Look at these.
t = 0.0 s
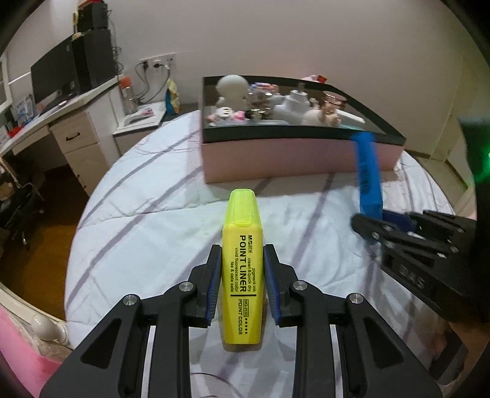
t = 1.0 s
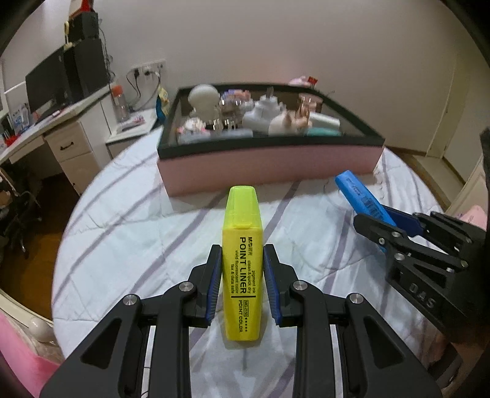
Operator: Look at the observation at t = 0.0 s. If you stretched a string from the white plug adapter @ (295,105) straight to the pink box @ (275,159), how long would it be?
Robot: ~11.9 centimeters.
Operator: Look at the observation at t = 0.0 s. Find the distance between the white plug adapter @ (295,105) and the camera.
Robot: ~23.4 centimeters.
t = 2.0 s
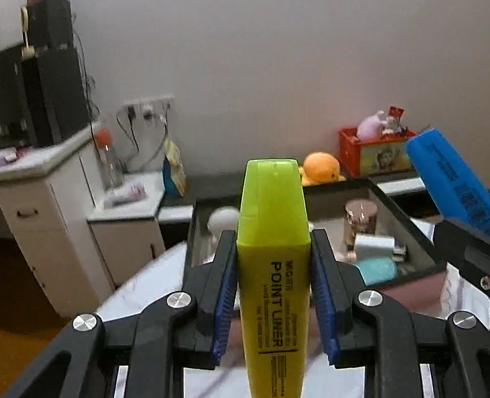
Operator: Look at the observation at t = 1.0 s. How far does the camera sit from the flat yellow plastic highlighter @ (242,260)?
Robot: ~10.7 centimeters.
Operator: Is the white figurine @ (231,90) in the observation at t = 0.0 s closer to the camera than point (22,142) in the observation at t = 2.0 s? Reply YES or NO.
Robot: YES.
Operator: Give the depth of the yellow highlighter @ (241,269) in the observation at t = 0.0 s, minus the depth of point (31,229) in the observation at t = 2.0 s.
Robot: -88.6 centimeters.
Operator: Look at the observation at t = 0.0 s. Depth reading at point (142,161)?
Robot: ~20.6 centimeters.
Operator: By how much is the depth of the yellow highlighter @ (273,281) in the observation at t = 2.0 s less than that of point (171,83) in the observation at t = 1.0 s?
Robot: 90.3 centimeters.
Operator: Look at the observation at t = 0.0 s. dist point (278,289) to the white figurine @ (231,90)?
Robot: ~25.5 centimeters.
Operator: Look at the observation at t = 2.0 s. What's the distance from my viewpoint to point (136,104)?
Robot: ~131.2 centimeters.
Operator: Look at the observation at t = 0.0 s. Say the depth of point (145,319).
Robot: ~6.2 centimeters.
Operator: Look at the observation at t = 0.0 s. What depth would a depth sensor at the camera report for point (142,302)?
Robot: ~6.8 centimeters.
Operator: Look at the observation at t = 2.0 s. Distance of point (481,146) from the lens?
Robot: ~144.9 centimeters.
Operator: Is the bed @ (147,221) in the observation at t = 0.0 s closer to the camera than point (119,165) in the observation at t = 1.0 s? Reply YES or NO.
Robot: YES.
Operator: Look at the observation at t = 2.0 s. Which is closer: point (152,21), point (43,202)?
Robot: Point (43,202).
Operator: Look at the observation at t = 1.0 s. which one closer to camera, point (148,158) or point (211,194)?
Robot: Point (211,194).
